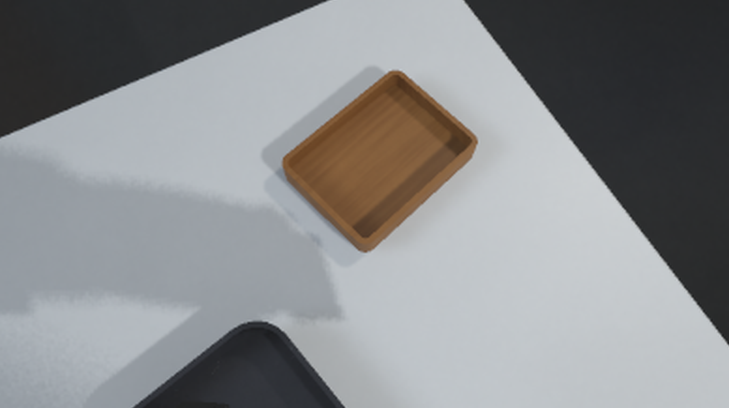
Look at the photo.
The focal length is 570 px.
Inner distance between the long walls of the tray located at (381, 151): 45 millimeters
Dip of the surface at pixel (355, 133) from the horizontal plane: 1°
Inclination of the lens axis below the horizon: 68°
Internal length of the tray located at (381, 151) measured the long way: 61 millimeters
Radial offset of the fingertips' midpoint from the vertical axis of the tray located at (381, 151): 112 millimeters
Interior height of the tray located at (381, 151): 8 millimeters
